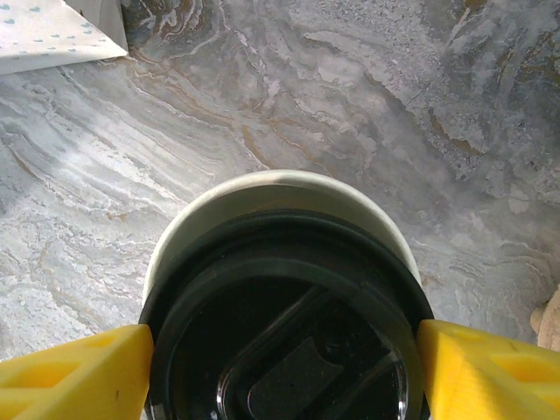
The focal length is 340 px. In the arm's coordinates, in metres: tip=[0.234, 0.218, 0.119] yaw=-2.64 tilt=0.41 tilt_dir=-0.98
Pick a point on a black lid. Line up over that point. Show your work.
Black lid: pixel (280, 332)
Spot straight below the gripper: (285, 339)
Gap right in the image ≈ 0.000 m
Gap up in the image ≈ 0.006 m
Image right, in the arm's axes = (cos(yaw), sin(yaw)) = (cos(-2.64), sin(-2.64)) = (-0.877, -0.481)
Image up, in the arm's axes = (-sin(yaw), cos(yaw)) = (0.481, -0.877)
Move = gap right × image right + gap up × image up = 0.000 × (-0.877, -0.481) + 0.006 × (0.481, -0.877) = (0.003, -0.005) m
New position = tip + move = (0.234, 0.218) + (0.003, -0.005) = (0.237, 0.213) m
Length of the move = √(0.003² + (-0.005)²) = 0.006 m
Lined up before moving (within 0.02 m)? 0.006 < 0.02, so yes
